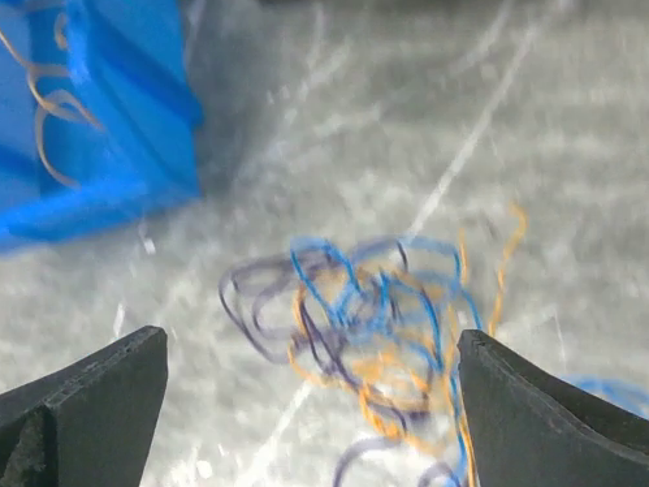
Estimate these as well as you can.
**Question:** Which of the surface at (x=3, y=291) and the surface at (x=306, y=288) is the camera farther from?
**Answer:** Out of the surface at (x=3, y=291) and the surface at (x=306, y=288), the one further from the camera is the surface at (x=3, y=291).

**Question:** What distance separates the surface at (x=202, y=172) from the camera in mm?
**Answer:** The depth at the surface at (x=202, y=172) is 365 mm.

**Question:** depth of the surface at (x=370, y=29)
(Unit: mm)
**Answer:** The range from the camera to the surface at (x=370, y=29) is 345 mm.

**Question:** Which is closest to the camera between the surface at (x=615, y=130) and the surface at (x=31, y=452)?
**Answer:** Out of the surface at (x=615, y=130) and the surface at (x=31, y=452), closest to the camera is the surface at (x=31, y=452).

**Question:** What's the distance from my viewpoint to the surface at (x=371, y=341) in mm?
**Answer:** The distance between the lens and the surface at (x=371, y=341) is 307 mm.

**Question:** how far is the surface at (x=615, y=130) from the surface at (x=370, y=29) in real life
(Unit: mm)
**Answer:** The vector from the surface at (x=370, y=29) to the surface at (x=615, y=130) has a length of 152 mm.

